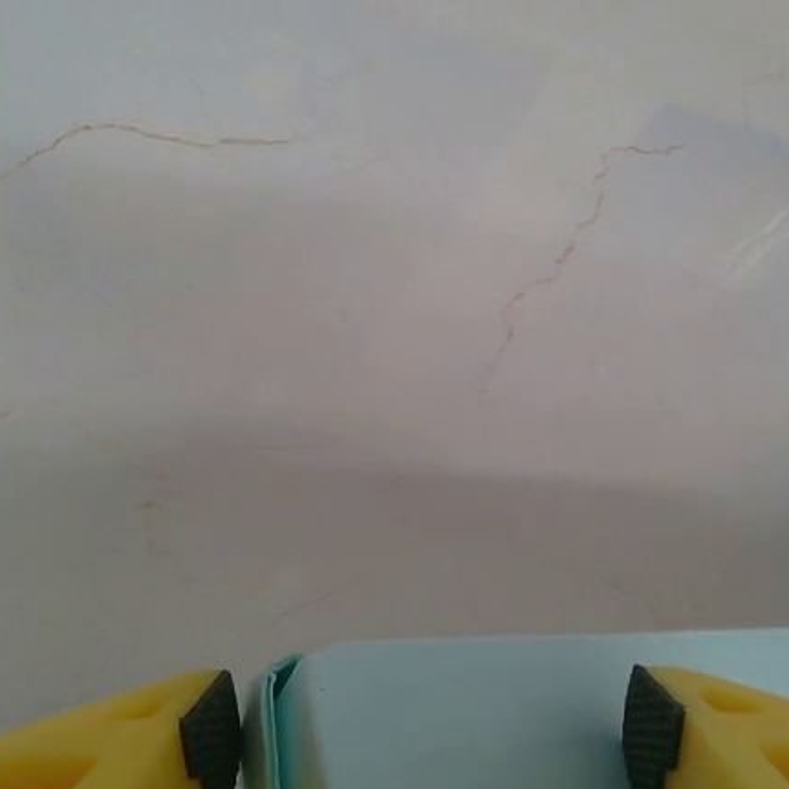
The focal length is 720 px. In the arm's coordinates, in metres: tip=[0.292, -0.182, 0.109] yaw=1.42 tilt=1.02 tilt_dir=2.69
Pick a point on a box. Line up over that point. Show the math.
Box: at (456, 751)
Going straight down, the gripper lands at: (432, 706)
Offset right in the image ≈ 0.002 m
Offset up in the image ≈ -0.006 m
Image right, in the arm's axes = (cos(yaw), sin(yaw)) = (cos(1.42), sin(1.42)) = (0.150, 0.989)
Image up, in the arm's axes = (-sin(yaw), cos(yaw)) = (-0.989, 0.150)
Move = offset right × image right + offset up × image up = 0.002 × (0.150, 0.989) + (-0.006) × (-0.989, 0.150) = (0.006, 0.001) m
Target = tip + move = (0.292, -0.182) + (0.006, 0.001) = (0.298, -0.181) m
Length of the move = √(0.006² + 0.001²) = 0.006 m
Lined up to begin with (within 0.02 m)? 0.006 < 0.02, so yes
